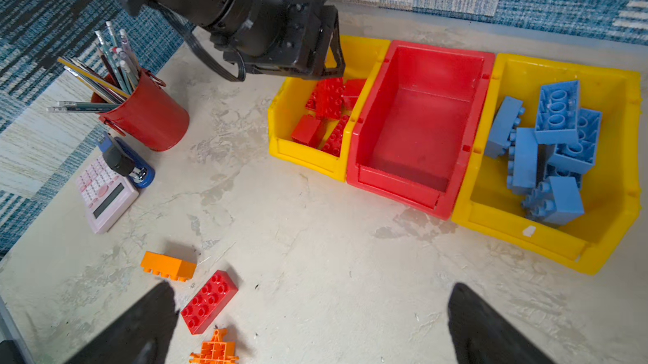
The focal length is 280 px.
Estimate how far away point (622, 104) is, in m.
0.260
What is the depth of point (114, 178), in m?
0.484
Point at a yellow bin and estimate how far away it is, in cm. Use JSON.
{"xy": [581, 244], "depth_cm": 24.7}
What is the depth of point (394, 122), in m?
0.399
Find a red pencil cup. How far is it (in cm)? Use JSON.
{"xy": [149, 115], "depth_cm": 45.0}
